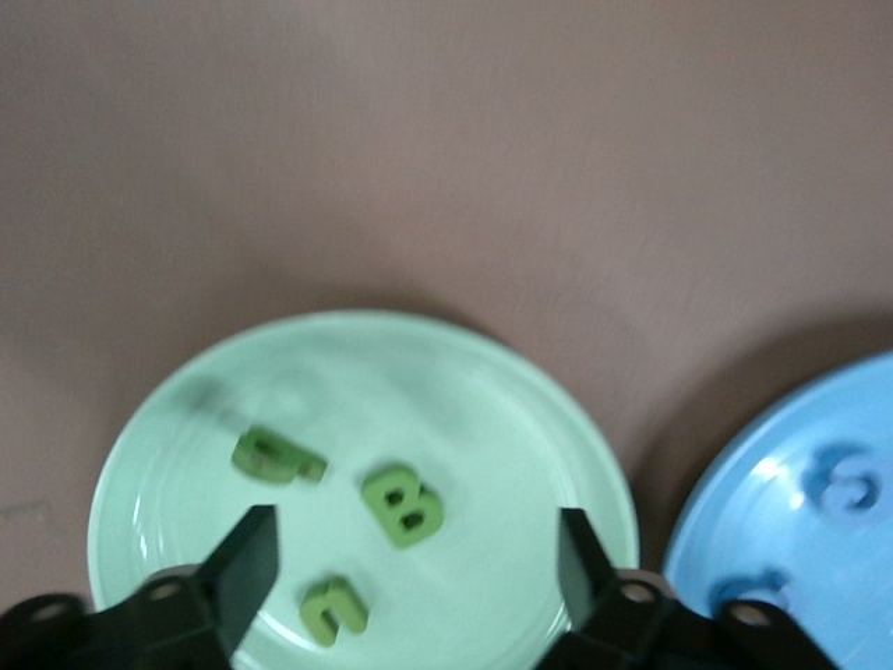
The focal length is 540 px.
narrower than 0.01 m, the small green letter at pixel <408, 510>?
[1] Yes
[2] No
2
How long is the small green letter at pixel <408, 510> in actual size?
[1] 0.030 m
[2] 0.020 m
1
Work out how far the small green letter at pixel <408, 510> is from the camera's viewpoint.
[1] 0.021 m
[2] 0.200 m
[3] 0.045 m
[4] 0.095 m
2
